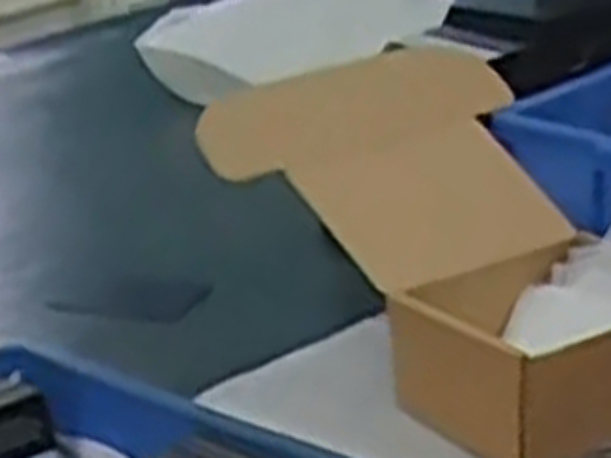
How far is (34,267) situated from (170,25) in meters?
0.378

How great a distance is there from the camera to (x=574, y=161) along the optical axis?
2.499 feet

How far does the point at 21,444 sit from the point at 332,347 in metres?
0.194

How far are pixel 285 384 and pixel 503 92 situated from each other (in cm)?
20.3

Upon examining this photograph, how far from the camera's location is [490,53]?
955 millimetres

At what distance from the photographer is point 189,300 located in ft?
2.919

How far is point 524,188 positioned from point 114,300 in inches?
10.52

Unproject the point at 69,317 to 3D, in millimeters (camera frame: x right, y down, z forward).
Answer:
(-134, 51, 852)

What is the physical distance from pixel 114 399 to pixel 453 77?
276 mm

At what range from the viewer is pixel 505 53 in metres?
0.953

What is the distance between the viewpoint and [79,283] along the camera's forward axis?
0.899 metres

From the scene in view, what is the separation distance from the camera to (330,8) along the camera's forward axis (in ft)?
3.990

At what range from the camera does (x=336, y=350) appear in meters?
0.755

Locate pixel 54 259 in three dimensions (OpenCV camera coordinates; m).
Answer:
(-0.150, 0.019, 0.902)

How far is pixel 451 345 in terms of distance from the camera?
2.146 feet

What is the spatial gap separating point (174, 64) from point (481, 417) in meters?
0.629

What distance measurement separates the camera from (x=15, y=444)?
2.027 feet

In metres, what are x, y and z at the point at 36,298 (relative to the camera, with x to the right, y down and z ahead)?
(-0.155, 0.041, 0.865)
